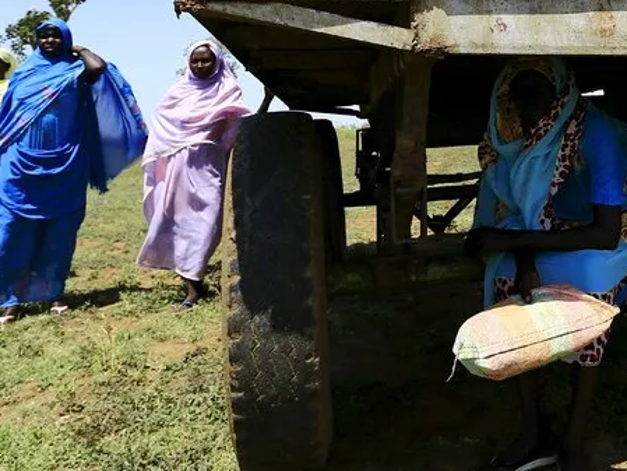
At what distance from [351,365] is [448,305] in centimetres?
118

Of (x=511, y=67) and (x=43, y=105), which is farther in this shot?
(x=43, y=105)

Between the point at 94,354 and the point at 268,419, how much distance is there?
2.32 m

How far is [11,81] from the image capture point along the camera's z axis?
5.64 meters

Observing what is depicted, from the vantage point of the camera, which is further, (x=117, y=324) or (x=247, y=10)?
(x=117, y=324)

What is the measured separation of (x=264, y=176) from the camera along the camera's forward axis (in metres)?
2.48

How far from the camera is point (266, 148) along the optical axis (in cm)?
251

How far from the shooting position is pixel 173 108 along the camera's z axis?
225 inches

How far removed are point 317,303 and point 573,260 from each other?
2.88ft

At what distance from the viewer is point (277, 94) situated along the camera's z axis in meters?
4.56

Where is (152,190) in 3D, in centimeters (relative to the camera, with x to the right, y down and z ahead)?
(-125, -35, 591)

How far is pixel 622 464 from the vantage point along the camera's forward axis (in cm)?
273

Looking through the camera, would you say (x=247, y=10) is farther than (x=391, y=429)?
No

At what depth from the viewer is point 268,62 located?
9.72 ft

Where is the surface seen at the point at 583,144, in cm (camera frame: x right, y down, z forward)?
(90, -30, 254)

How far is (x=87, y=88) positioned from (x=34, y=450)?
3.31 meters

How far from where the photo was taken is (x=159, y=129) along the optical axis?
5788mm

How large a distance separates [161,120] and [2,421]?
277cm

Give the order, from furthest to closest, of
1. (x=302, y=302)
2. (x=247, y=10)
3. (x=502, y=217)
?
(x=502, y=217) → (x=302, y=302) → (x=247, y=10)

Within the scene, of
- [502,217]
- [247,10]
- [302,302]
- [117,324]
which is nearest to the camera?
[247,10]

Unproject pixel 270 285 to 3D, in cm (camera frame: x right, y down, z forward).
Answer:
(-14, 16, 240)

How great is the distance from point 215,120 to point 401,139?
11.3 feet

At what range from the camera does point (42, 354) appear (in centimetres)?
466
